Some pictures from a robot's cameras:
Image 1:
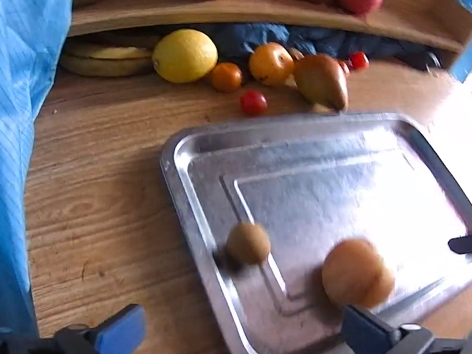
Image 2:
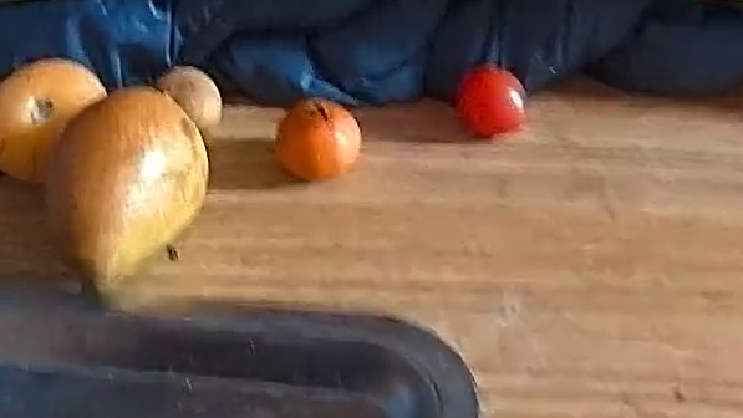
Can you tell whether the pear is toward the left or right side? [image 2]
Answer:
left
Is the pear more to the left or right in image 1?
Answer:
right
